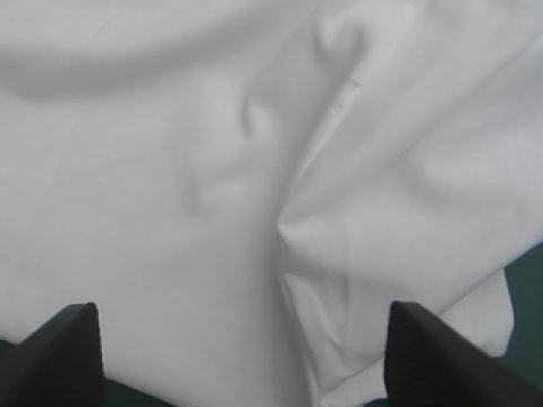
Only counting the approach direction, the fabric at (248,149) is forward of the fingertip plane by 10.0 centimeters.
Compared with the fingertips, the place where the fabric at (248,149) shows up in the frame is higher.
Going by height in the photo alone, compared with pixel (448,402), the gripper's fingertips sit higher.
